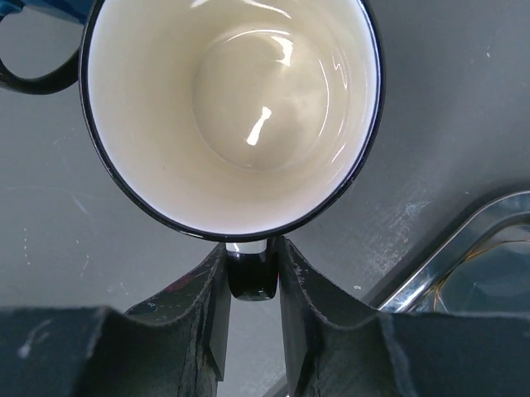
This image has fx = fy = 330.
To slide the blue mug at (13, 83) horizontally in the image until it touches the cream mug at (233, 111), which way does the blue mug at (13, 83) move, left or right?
Right.
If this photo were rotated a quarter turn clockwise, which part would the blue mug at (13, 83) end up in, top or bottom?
Top.
